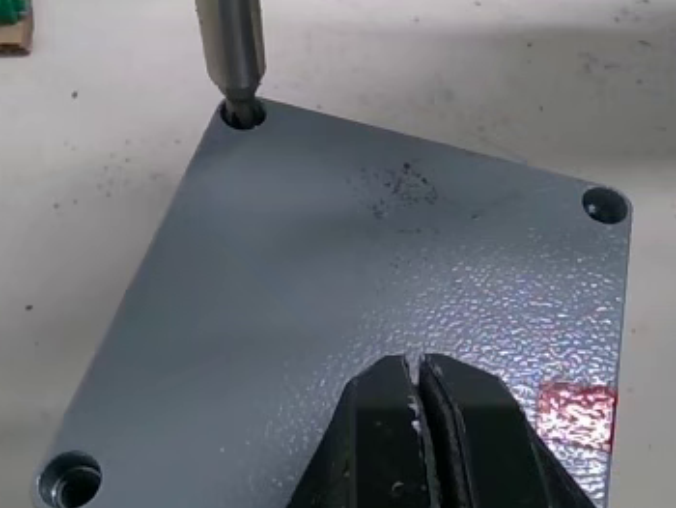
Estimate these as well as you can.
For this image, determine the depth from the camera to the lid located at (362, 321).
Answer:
Somewhere near 110 mm.
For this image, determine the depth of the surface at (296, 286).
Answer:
Somewhere near 112 mm.
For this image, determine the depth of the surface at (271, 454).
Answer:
Somewhere near 97 mm.
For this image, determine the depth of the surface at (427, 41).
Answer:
Somewhere near 229 mm.
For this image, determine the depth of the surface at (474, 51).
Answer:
Somewhere near 228 mm.
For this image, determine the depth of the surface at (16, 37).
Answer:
Somewhere near 212 mm.
